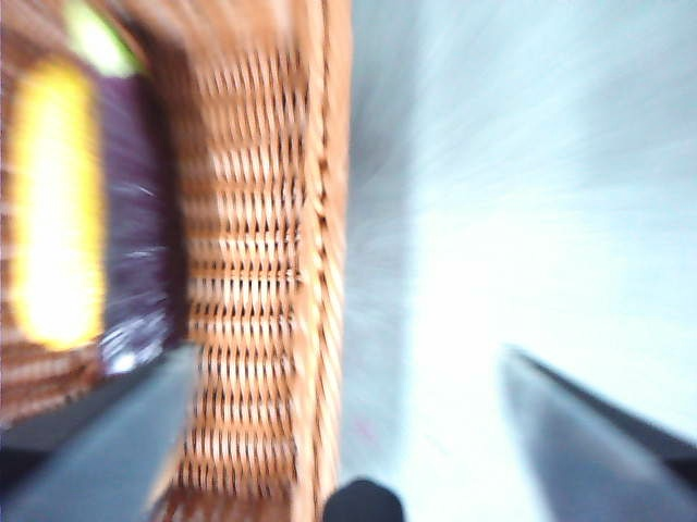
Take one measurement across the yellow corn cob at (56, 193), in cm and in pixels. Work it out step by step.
Actual size ≈ 13.8 cm
Edge pixels: (56, 60), (58, 349)
Size in pixels = √((58 − 56)² + (349 − 60)²) = 289 px
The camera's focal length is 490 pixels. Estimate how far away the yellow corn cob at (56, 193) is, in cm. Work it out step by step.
Distance = focal length × actual size / size in pixels = 490 × 13.8 / 289 = 23.4 cm
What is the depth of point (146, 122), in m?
0.218
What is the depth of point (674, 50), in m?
0.208
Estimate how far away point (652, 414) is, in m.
0.228
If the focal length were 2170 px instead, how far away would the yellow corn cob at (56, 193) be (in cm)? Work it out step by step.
Distance = focal length × actual size / size in pixels = 2170 × 13.8 / 289 = 103.6 cm
